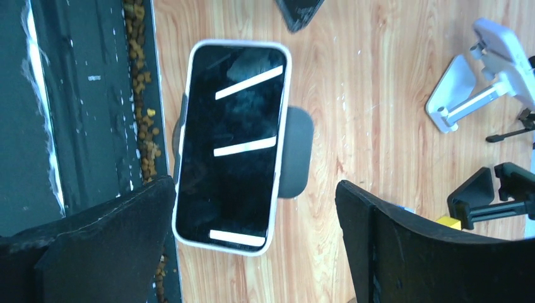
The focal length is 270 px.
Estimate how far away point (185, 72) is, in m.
0.252
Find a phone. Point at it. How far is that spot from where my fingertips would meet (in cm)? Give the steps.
Where the fingertips would meet: pixel (253, 182), depth ≈ 14.9 cm
Phone: pixel (233, 118), depth ≈ 19.2 cm
Ahead = object depth - fingertip depth = 19.2 - 14.9 = 4.3 cm
Right of the fingertips ≈ -1.7 cm
Down from the fingertips ≈ -4.0 cm
Straight-line distance = √(ahead² + right² + down²) = √(4.3² + (-1.7)² + (-4.0)²) = 6.1 cm
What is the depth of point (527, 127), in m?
0.487
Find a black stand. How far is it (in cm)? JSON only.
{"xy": [470, 199], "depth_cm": 44.6}
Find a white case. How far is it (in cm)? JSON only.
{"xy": [244, 43], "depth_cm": 19.1}
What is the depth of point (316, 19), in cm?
30.5
